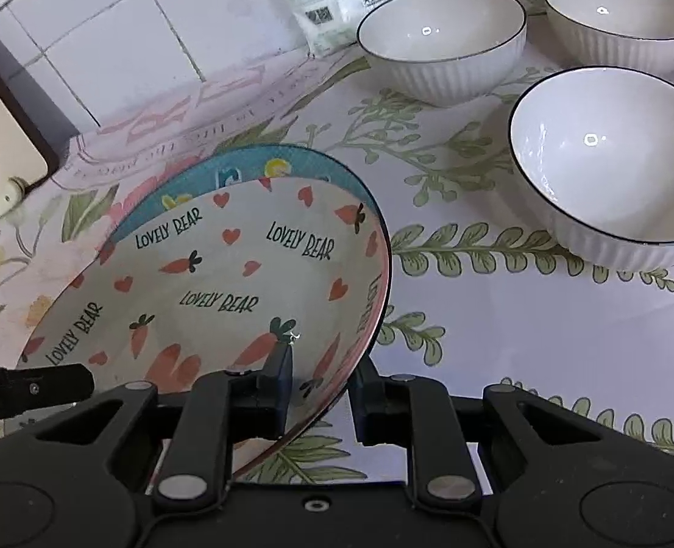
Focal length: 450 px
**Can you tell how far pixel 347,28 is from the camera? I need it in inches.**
about 15 in

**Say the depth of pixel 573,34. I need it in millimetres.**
about 245 mm

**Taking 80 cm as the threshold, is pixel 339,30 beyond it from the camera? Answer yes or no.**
no

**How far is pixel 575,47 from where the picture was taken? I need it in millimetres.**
about 256 mm

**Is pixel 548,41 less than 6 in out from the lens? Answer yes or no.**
no

